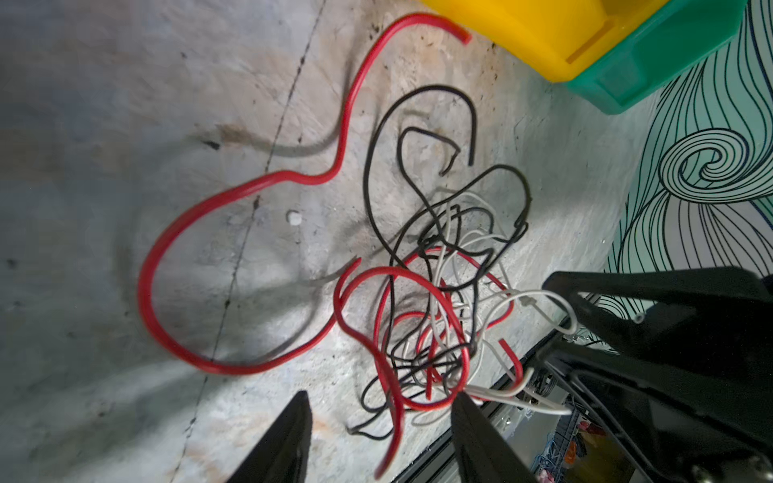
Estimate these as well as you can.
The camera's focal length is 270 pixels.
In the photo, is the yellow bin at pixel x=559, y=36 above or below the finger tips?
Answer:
Above
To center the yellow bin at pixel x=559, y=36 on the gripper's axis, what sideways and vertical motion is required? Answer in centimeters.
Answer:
Right: 7.7 centimeters, up: 11.1 centimeters
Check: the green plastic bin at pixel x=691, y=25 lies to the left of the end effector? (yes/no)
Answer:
No
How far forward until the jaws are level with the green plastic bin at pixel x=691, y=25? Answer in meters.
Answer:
0.159 meters
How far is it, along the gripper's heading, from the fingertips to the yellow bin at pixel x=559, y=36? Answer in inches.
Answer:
3.0 inches
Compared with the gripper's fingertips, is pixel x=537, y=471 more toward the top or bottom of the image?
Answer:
Bottom
